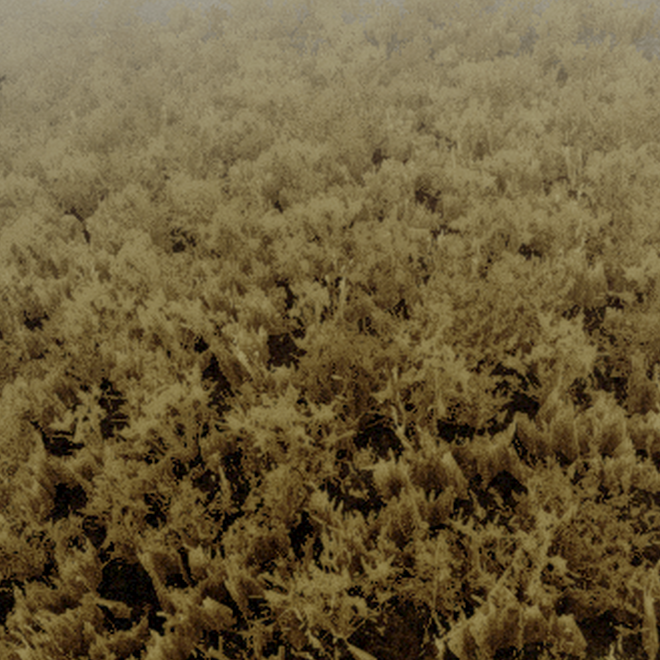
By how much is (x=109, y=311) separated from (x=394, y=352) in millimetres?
2681

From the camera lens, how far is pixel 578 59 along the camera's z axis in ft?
25.3

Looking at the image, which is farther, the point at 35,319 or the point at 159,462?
the point at 35,319

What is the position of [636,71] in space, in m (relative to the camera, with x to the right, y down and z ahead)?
(3.29, -2.84, 7.52)

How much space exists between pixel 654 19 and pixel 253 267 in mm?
7149

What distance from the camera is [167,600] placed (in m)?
3.36

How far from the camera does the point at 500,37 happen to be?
9161 millimetres

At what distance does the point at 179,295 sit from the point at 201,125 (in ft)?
11.6

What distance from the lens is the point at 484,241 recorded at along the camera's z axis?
5.30 meters

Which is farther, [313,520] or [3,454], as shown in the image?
[3,454]

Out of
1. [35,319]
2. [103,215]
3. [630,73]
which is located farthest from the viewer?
[630,73]

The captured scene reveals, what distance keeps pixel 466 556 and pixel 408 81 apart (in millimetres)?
6595

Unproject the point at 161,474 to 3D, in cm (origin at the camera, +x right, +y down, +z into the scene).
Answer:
(-113, 95, 413)

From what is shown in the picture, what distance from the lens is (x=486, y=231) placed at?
565 cm

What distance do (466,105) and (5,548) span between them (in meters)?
6.47

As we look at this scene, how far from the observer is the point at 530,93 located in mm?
7600

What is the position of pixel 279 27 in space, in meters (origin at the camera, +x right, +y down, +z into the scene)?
(-0.93, -5.28, 11.12)

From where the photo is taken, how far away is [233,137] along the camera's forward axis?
8087 millimetres

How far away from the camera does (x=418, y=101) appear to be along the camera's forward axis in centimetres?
825

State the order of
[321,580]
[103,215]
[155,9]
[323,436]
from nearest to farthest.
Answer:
1. [321,580]
2. [323,436]
3. [103,215]
4. [155,9]

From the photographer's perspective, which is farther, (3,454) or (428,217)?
(428,217)

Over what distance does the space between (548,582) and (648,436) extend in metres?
1.03

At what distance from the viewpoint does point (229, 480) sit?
420 cm
